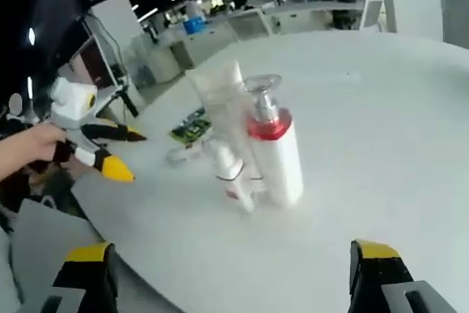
Input: Would you mind estimating how wide the small bottle at pixel 229,167 is? In centimeters, please.
Output: about 2.7 cm
Input: From the camera, how far is the small bottle at pixel 229,167? In centimeters, please.
Output: about 20.9 cm
